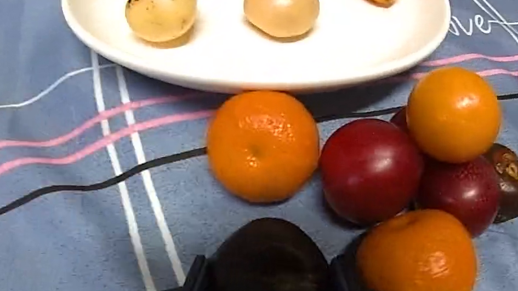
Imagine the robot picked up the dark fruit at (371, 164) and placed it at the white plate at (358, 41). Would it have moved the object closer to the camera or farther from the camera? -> farther
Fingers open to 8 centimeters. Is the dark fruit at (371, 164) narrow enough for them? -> yes
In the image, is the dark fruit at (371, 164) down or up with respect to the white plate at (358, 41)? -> down
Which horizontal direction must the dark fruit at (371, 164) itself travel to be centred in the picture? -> left
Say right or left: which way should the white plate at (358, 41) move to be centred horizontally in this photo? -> left
